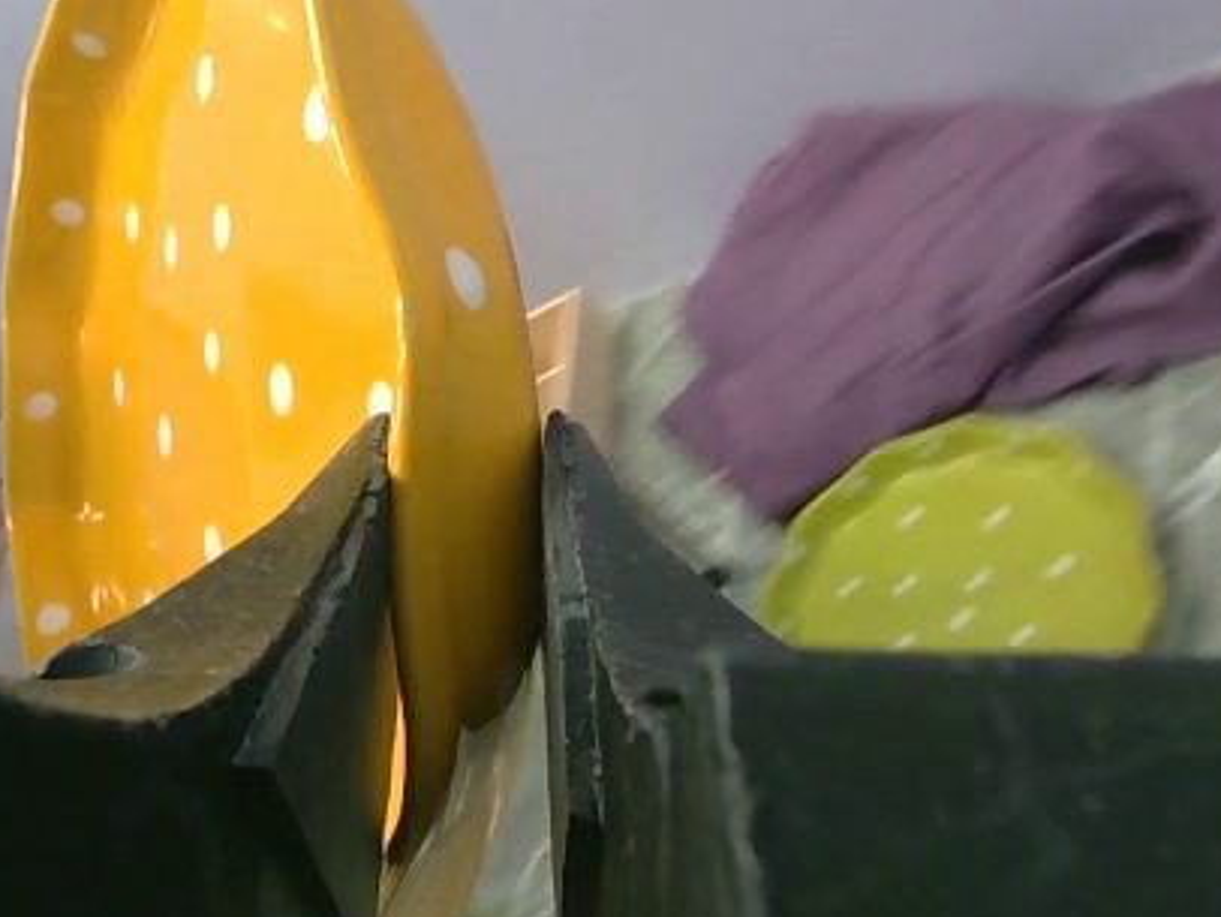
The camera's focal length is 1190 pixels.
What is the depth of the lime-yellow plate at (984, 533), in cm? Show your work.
Physical size: about 17.7 cm
Edges: (789, 533), (1147, 533)
Apparent size = 1147 - 789 = 358 px
Distance = focal length * physical size / apparent size = 1190 * 17.7 / 358 = 58.8 cm
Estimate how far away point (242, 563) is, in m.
0.098
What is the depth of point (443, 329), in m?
0.128
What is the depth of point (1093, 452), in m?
0.566
